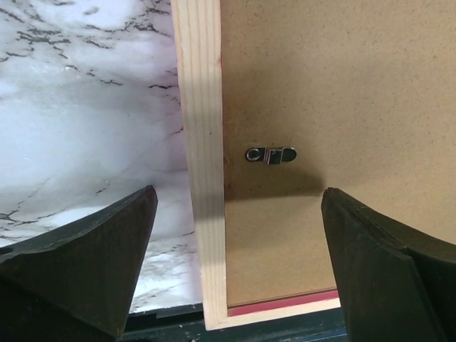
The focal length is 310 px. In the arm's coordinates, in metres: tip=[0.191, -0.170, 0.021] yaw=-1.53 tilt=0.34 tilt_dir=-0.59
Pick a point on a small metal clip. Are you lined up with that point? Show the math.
Small metal clip: pixel (273, 156)
Going straight down, the gripper lands at: (238, 189)
Offset right in the picture: about 0.017 m
Offset up in the picture: about 0.017 m
Picture right, in the arm's axes = (cos(yaw), sin(yaw)) = (cos(-1.53), sin(-1.53)) = (0.041, -0.999)
Picture up, in the arm's axes = (-sin(yaw), cos(yaw)) = (0.999, 0.041)
Move = offset right * picture right + offset up * picture up = 0.017 * (0.041, -0.999) + 0.017 * (0.999, 0.041) = (0.018, -0.016) m
Target = tip + move = (0.191, -0.170) + (0.018, -0.016) = (0.209, -0.186) m
Distance to move = sqrt(0.018^2 + (-0.016)^2) = 0.024 m
Lined up (within 0.02 m)? 0.024 >= 0.02, so no
